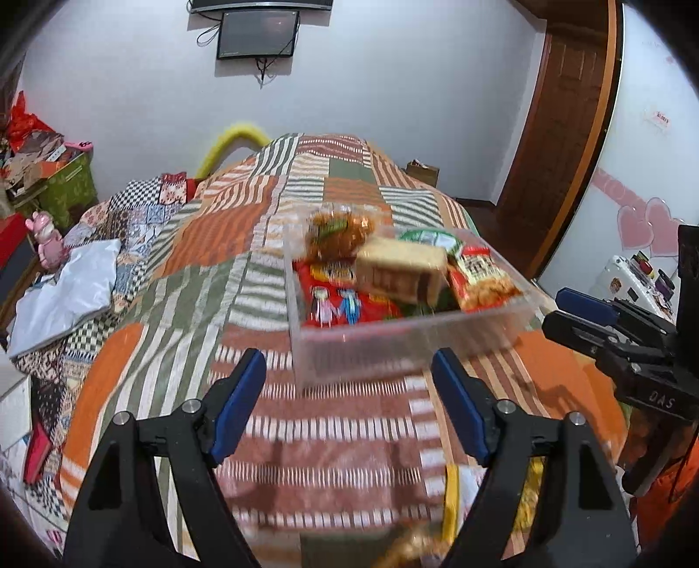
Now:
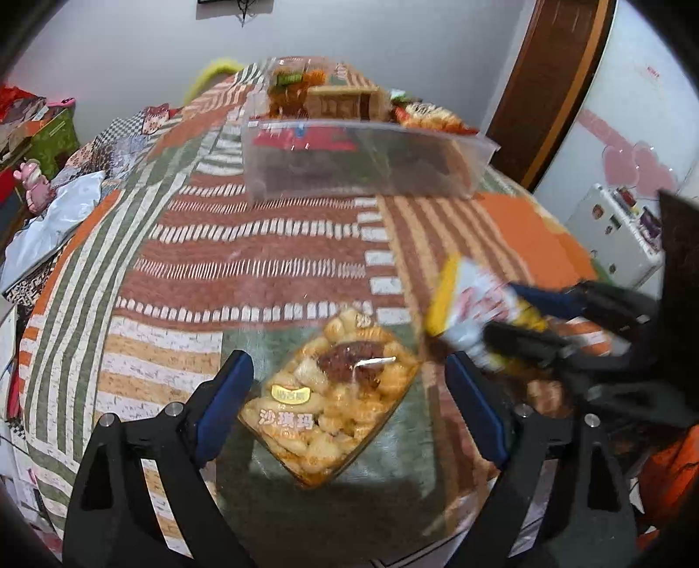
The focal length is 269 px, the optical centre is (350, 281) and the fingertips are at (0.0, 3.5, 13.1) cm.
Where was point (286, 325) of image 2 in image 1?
[357, 530]
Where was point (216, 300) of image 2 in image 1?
[288, 506]
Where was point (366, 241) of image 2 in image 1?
[421, 441]
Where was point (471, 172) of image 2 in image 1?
[516, 324]
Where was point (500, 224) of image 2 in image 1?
[536, 376]
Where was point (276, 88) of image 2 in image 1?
[317, 239]
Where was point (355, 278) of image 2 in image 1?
[413, 483]
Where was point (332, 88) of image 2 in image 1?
[387, 256]
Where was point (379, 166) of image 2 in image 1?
[432, 344]
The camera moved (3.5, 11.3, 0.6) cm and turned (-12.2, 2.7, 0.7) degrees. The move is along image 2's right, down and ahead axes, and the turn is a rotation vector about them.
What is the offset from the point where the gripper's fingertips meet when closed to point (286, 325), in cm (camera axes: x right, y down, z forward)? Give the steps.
Same point in image 1: (357, 530)
Lens distortion: too large to triangulate
Depth ≈ 14.8 cm
Right of the camera = (x - centre x) · depth / focal length = (286 - 350) · 14.8 / 269 = -3.5 cm
Down from the camera = (y - centre y) · depth / focal length = (325 - 281) · 14.8 / 269 = 2.4 cm
From the fingertips = (right, down, depth) - fingertips = (-3.5, 2.4, 14.8) - (0.0, 3.5, 13.1) = (-3.5, -1.1, 1.7) cm
Would the fingertips close on that exact spot? no
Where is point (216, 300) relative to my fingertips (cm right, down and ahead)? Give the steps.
Same point in image 1: (288, 506)
Lens distortion: too large to triangulate
Depth ≈ 15.2 cm
Right of the camera ≈ -8.3 cm
Down from the camera ≈ 1.2 cm
From the fingertips = (right, down, depth) - fingertips = (-8.3, 1.2, 15.2) - (0.0, 3.5, 13.1) = (-8.3, -2.3, 2.1) cm
Would the fingertips close on that exact spot? no
